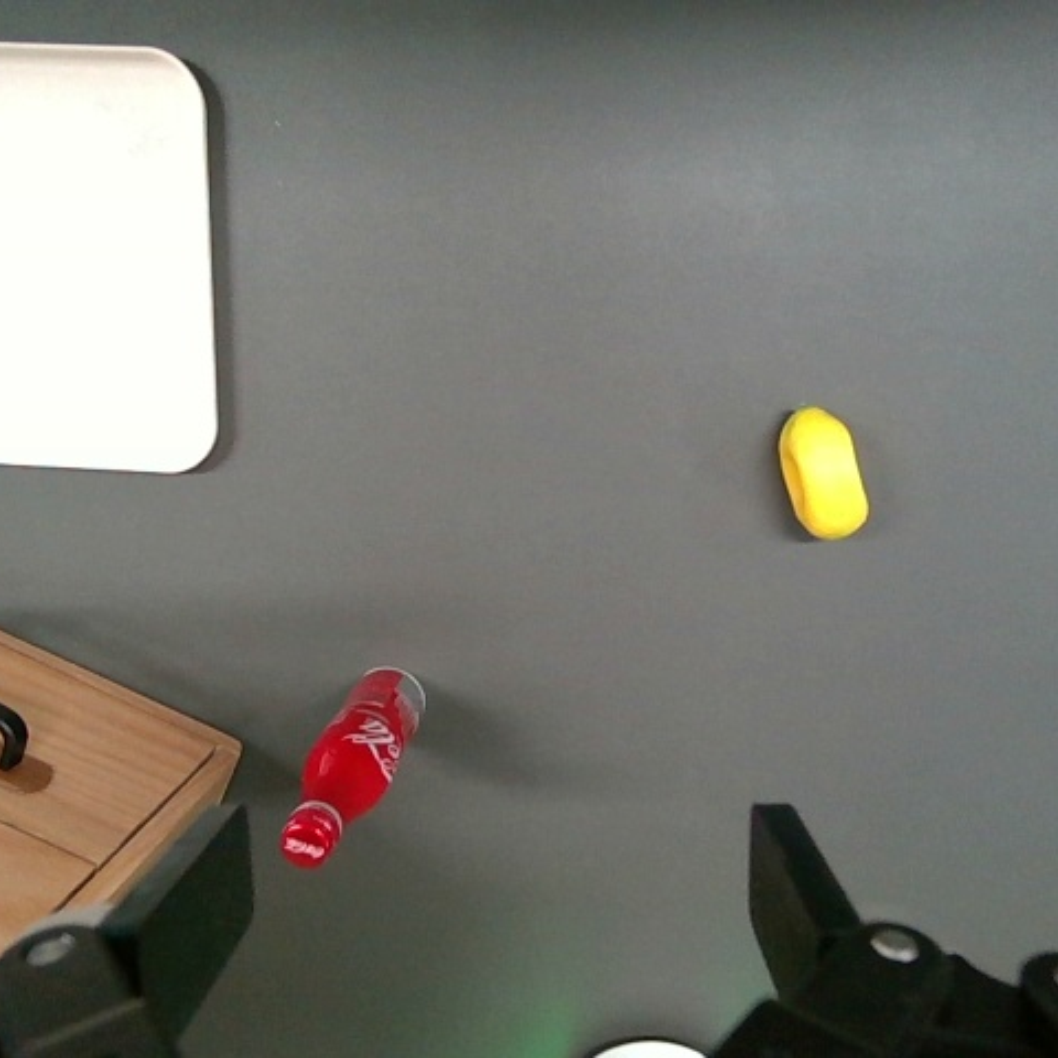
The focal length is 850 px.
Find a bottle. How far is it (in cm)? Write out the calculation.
Pixel: (349, 770)
Endpoints: (316, 746), (384, 791)
Apparent size = √((384 − 316)² + (791 − 746)²) = 82 px
Actual size ≈ 4.8 cm
Depth = focal length × actual size / apparent size = 850 × 4.8 / 82 = 49.8 cm
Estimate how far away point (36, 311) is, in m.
0.563
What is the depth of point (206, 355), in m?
0.563
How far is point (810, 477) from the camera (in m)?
0.517
